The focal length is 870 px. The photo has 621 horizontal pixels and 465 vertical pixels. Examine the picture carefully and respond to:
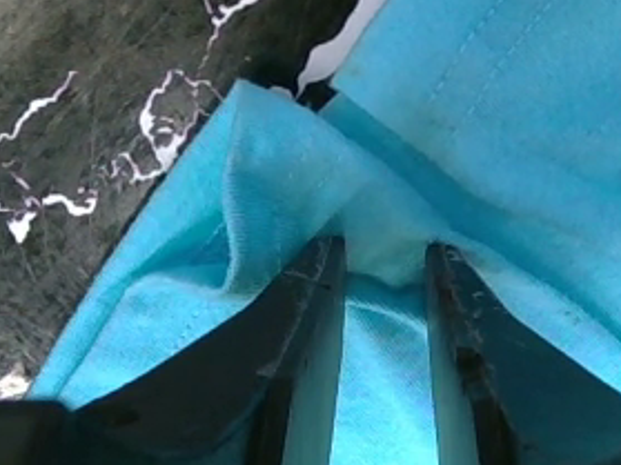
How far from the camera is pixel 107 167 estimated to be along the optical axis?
0.149 m

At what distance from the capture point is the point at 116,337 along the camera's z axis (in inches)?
6.29

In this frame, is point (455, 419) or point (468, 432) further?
point (455, 419)

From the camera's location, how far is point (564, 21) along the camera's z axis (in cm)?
12.5

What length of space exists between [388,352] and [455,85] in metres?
0.052

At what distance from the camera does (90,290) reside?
0.158 meters

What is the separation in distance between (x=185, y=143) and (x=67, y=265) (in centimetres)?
3.3

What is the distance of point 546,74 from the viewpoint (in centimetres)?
12.9

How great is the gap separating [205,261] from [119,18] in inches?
1.68

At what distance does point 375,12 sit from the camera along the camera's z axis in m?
0.133

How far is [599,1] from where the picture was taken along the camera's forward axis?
12.3 centimetres

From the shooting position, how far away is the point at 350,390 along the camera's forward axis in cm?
16.3

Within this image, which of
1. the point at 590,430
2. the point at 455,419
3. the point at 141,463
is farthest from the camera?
the point at 455,419

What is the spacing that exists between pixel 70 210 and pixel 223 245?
28 millimetres

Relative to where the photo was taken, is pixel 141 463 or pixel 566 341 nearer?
pixel 141 463

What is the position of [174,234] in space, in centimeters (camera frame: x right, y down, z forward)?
(-2.2, 0.0, 14.9)

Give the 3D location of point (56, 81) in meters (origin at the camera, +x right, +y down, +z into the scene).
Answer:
(-0.041, -0.025, 0.143)

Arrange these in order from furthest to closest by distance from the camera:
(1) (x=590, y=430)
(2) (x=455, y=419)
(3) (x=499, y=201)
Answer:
(3) (x=499, y=201) > (2) (x=455, y=419) > (1) (x=590, y=430)

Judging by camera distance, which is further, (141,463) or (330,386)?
(330,386)

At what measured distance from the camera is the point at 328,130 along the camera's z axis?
0.135m

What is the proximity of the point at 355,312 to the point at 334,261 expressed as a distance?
0.060 ft

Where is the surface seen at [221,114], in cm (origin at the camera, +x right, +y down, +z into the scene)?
(-1.4, -1.9, 13.9)

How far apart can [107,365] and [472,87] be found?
83 millimetres
